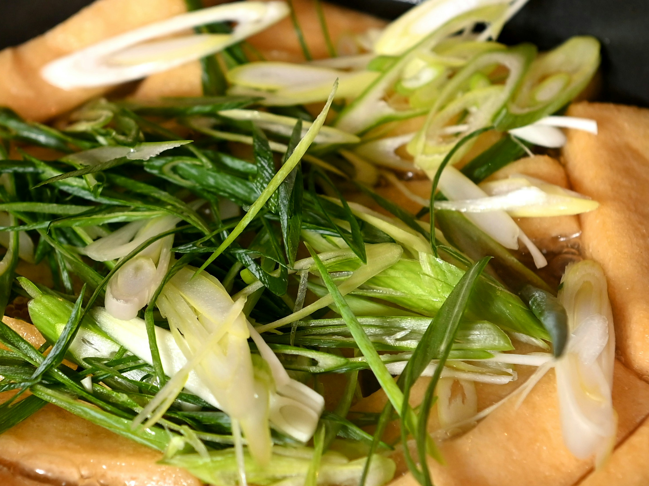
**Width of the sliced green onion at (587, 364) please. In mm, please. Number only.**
13

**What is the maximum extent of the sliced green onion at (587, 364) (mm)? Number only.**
46

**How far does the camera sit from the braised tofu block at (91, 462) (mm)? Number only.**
192

